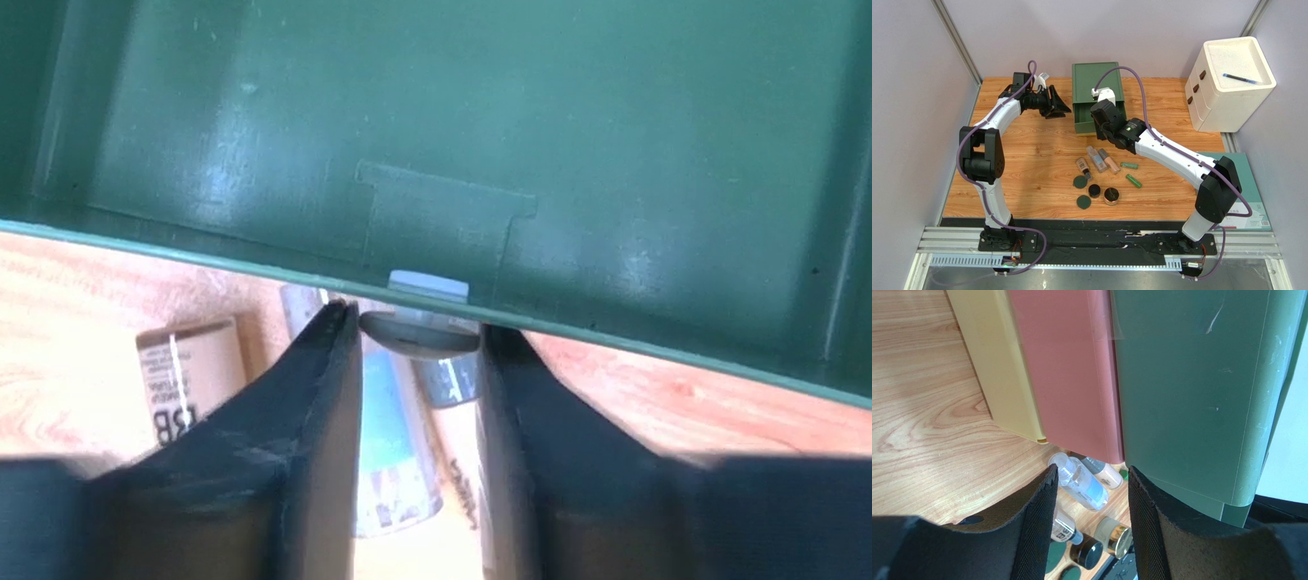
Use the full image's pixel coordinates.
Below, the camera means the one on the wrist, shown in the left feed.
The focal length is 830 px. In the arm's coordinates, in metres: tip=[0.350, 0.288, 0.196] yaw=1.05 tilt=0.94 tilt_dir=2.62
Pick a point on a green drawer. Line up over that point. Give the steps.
Green drawer: pixel (4, 10)
Going straight down, the gripper lands at: (424, 331)
Error right in the picture ≈ -0.079 m
Error up in the picture ≈ 0.061 m
Picture right, in the arm's axes = (cos(yaw), sin(yaw)) = (cos(1.05), sin(1.05)) = (0.498, 0.867)
Picture up, in the arm's axes = (-sin(yaw), cos(yaw)) = (-0.867, 0.498)
Move = error right × picture right + error up × picture up = -0.079 × (0.498, 0.867) + 0.061 × (-0.867, 0.498) = (-0.092, -0.038) m
Goal = tip + move = (0.350, 0.288) + (-0.092, -0.038) = (0.258, 0.250) m
Distance to move = √((-0.092)² + (-0.038)²) = 0.100 m
Lined up to begin with (within 0.02 m)? 0.100 ≥ 0.02, so no
